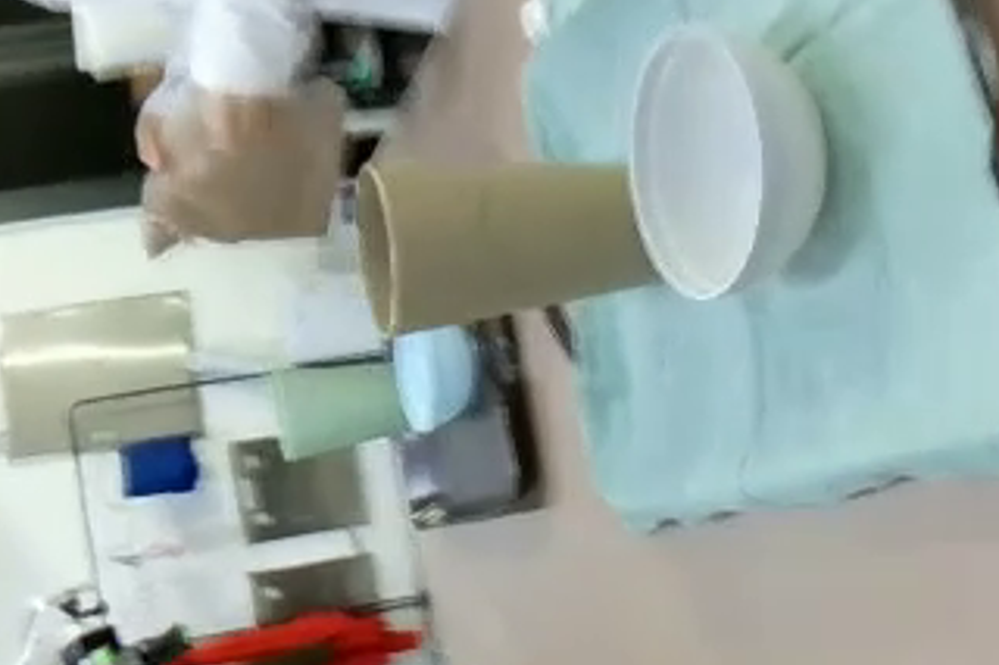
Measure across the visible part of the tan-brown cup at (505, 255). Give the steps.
Real size ≈ 6.9 cm
Edge pixels: (492, 170), (514, 309)
Size in the image = √((514 - 492)² + (309 - 170)²) = 141 px
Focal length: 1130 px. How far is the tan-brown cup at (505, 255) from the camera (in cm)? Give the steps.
Depth = focal length × real size / size in the image = 1130 × 6.9 / 141 = 55.3 cm
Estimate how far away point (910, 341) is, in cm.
40.9
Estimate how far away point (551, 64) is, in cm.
67.5
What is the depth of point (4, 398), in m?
4.41
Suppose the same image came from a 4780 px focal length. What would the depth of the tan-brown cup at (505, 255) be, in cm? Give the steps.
Depth = focal length × real size / size in the image = 4780 × 6.9 / 141 = 233.9 cm
